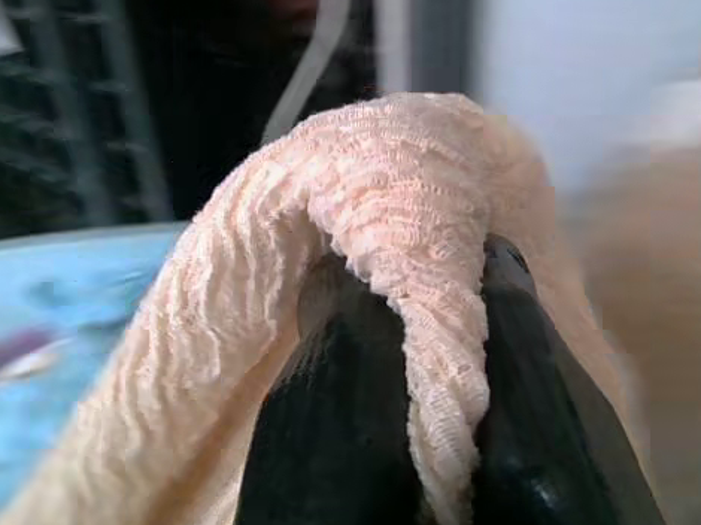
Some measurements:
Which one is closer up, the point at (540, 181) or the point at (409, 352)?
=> The point at (409, 352)
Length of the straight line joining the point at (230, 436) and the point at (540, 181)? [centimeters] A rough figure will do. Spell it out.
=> Eight centimetres
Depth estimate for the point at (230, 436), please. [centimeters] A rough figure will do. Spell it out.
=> Ten centimetres
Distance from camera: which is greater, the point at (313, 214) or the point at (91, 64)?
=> The point at (91, 64)
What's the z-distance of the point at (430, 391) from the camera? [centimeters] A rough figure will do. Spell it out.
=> Six centimetres
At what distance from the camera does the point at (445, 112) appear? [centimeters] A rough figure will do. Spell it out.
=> Nine centimetres
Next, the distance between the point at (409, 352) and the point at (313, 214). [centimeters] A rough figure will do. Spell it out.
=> Three centimetres
